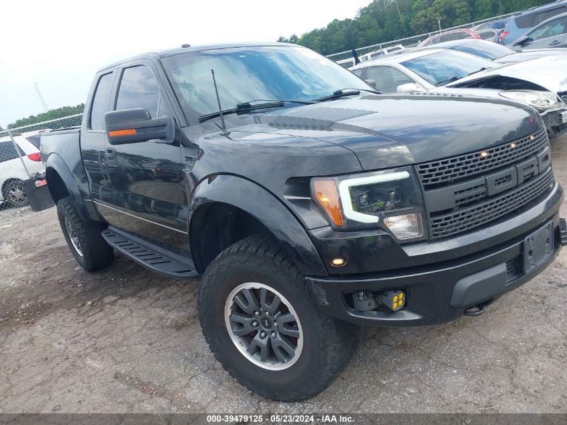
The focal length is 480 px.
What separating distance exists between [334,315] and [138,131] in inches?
64.3

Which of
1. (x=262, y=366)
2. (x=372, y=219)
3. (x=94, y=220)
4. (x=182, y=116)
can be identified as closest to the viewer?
(x=372, y=219)

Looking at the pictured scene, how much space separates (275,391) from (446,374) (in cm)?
92

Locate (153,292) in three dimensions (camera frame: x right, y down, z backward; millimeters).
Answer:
(-1189, 733, -4379)

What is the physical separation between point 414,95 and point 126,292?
312cm

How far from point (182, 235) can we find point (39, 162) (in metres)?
8.79

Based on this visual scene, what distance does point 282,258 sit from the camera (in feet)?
7.42

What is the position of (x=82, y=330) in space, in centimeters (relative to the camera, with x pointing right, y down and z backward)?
(-163, 96, -386)

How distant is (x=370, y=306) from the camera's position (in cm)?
212

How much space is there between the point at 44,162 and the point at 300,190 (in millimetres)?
4023

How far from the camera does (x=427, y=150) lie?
6.71 feet

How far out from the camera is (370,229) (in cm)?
202

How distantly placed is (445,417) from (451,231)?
90 cm

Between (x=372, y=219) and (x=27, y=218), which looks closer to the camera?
(x=372, y=219)

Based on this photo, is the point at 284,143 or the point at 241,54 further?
the point at 241,54

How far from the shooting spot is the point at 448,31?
70.3ft

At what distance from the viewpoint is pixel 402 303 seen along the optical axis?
6.94 ft

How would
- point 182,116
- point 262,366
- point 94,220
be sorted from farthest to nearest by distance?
point 94,220, point 182,116, point 262,366

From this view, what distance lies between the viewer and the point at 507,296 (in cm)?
321

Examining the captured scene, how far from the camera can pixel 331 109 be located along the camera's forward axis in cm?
286

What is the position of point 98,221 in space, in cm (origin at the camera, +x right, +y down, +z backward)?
(-178, 9, -458)

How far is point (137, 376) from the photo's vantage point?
3051mm

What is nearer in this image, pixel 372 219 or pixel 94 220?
pixel 372 219
